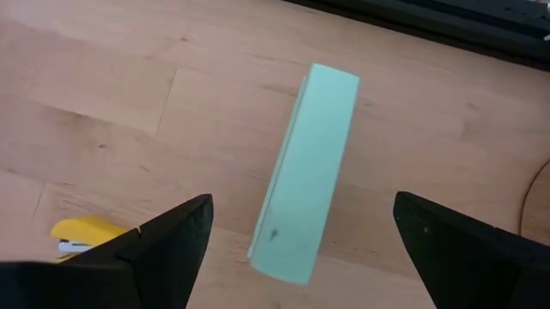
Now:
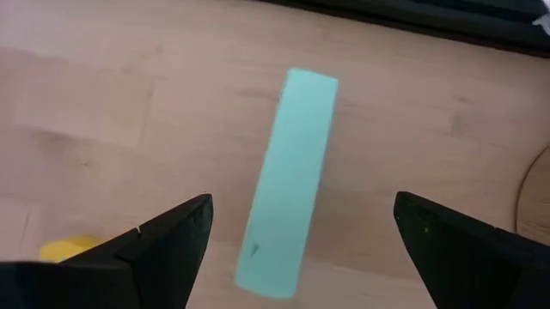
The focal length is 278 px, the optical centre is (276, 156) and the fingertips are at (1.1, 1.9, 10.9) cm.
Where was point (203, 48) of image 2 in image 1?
[225, 41]
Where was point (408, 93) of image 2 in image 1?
[422, 98]
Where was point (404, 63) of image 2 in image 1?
[419, 68]
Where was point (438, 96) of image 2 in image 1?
[450, 102]
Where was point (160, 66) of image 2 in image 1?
[182, 56]
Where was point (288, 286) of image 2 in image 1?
[304, 273]
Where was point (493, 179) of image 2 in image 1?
[500, 186]
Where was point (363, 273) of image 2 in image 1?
[370, 270]
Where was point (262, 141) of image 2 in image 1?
[278, 135]
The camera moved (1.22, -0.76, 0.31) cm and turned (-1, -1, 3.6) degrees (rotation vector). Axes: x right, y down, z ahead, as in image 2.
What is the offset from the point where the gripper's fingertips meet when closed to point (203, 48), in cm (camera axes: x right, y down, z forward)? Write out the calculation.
Match in image 1: (225, 41)
Lens distortion: small
With the camera's turn undone = (225, 41) rotated by (1, 1, -3.6) degrees = (222, 39)
Disparity in x = 222 − 203 = 19 px
Pixels from centre = 222 − 276 = -54 px
Depth = (focal length × move right − pixels from centre × move ahead) ÷ disparity = (278 × 1.22 − (-54) × 0.31) ÷ 19 = (339.16 − (-16.74)) ÷ 19 = 355.9 ÷ 19 = 18.7 cm
Right of the camera = (x − centre x) × depth ÷ focal length = (203 − 276) × 18.7 ÷ 278 = -4.9 cm
Down from the camera = (y − centre y) × depth ÷ focal length = (48 − 156) × 18.7 ÷ 278 = -7.3 cm
Offset = (right, down, depth) − fingertips = (-4.9, -7.3, 18.7) − (1.1, 1.9, 10.9) = (-6.0, -9.2, 7.8) cm
Between the fingers? no
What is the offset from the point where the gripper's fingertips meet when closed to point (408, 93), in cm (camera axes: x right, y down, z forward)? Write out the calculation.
Match in image 1: (422, 98)
Lens distortion: small
With the camera's turn undone = (422, 98) rotated by (1, 1, -3.6) degrees = (425, 83)
Disparity in x = 425 − 408 = 17 px
Pixels from centre = 425 − 276 = 149 px
Depth = (focal length × move right − pixels from centre × move ahead) ÷ disparity = (278 × 1.22 − 149 × 0.31) ÷ 17 = (339.16 − 46.19) ÷ 17 = 292.97 ÷ 17 = 17.2 cm
Right of the camera = (x − centre x) × depth ÷ focal length = (408 − 276) × 17.2 ÷ 278 = 8.2 cm
Down from the camera = (y − centre y) × depth ÷ focal length = (93 − 156) × 17.2 ÷ 278 = -3.9 cm
Offset = (right, down, depth) − fingertips = (8.2, -3.9, 17.2) − (1.1, 1.9, 10.9) = (7.1, -5.8, 6.3) cm
Between the fingers? no
